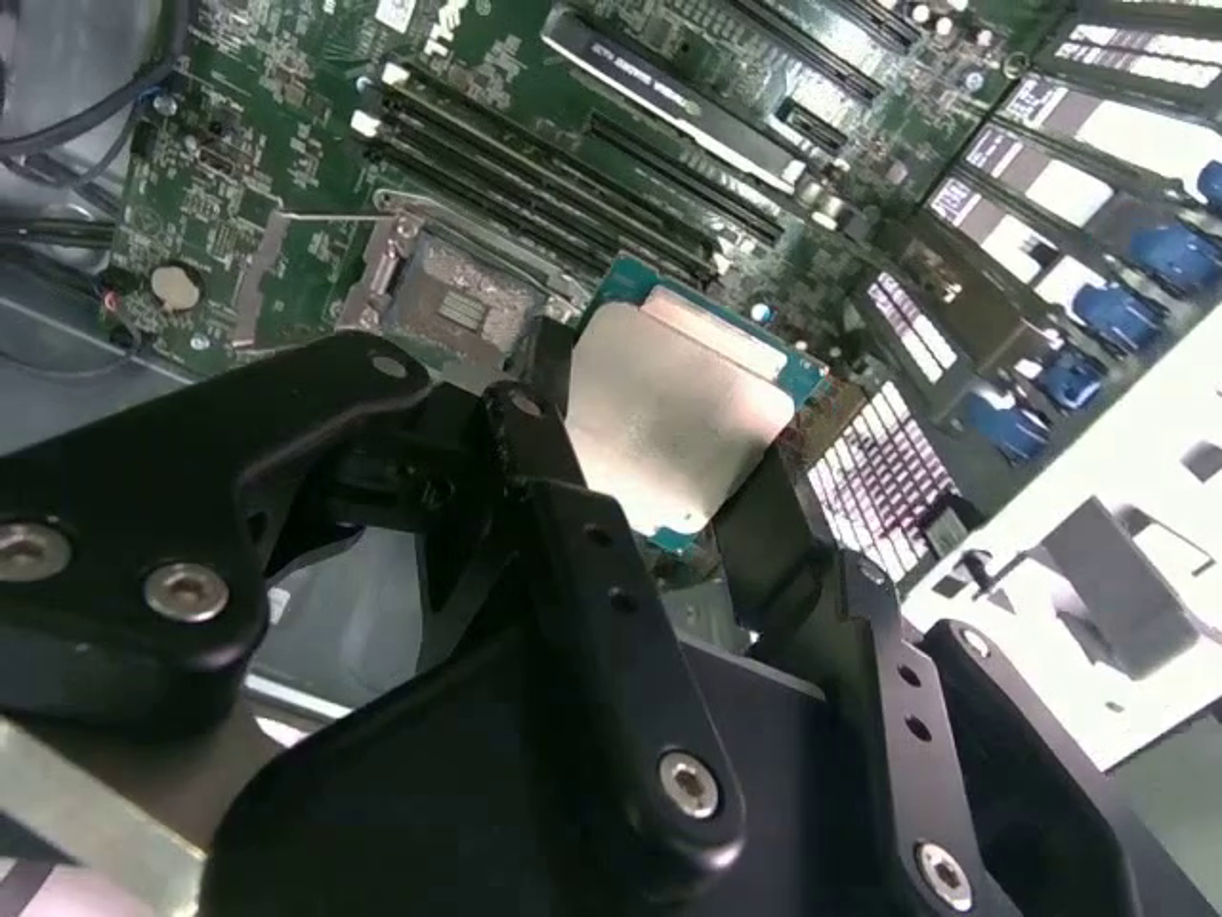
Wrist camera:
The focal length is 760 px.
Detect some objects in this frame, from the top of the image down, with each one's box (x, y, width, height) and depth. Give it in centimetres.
1. green motherboard: [115, 0, 945, 374], 30.2 cm
2. blue chair: [1197, 160, 25, 52], 19.1 cm
3. blue chair: [1130, 222, 92, 72], 19.2 cm
4. blue chair: [1071, 285, 92, 68], 20.3 cm
5. blue chair: [1033, 348, 73, 63], 21.7 cm
6. blue chair: [964, 392, 84, 72], 21.9 cm

